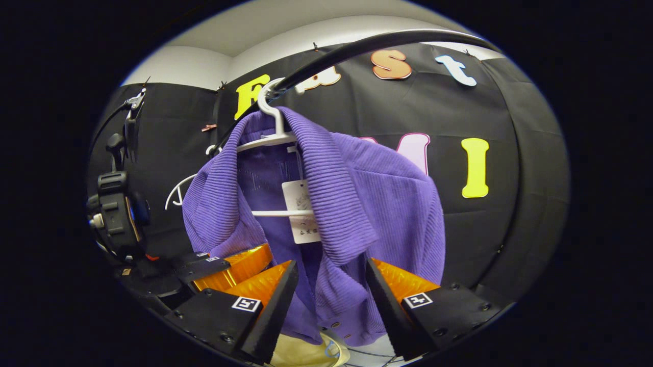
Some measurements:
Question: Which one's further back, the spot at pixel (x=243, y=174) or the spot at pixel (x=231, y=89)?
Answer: spot at pixel (x=231, y=89)

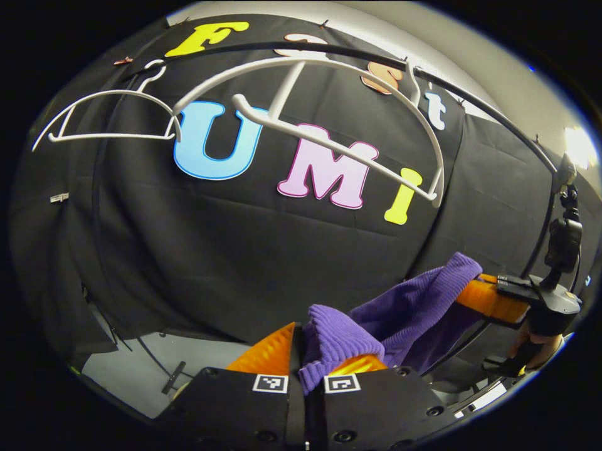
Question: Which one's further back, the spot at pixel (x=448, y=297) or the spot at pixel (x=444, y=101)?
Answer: spot at pixel (x=444, y=101)

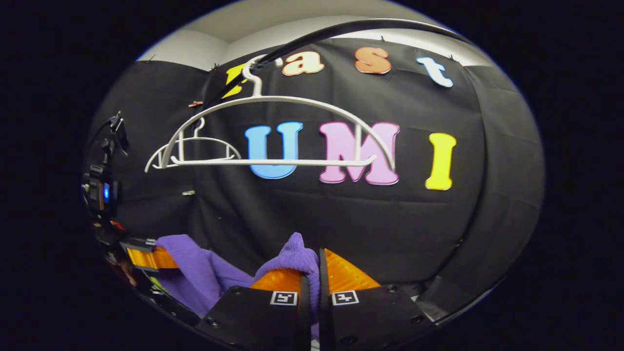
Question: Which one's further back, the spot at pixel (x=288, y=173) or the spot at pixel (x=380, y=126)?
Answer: spot at pixel (x=288, y=173)

